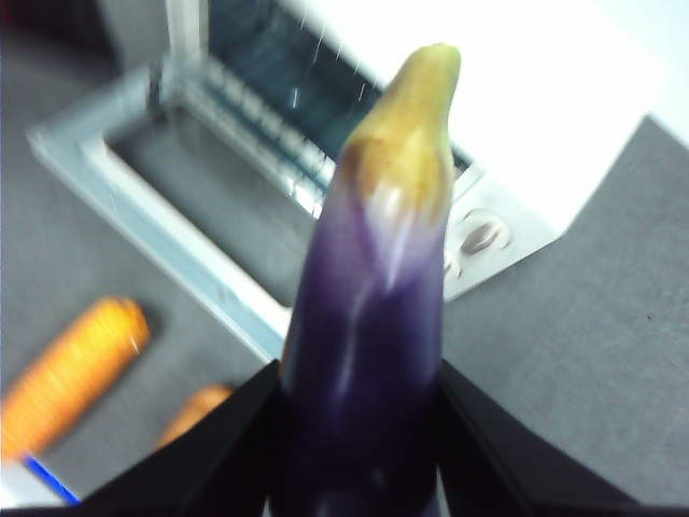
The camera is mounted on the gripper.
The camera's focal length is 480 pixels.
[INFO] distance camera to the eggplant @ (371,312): 84 millimetres.
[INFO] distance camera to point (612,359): 535 millimetres.
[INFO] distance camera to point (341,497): 84 millimetres.
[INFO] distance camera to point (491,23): 362 millimetres.
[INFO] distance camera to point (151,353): 405 millimetres.
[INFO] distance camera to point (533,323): 523 millimetres.
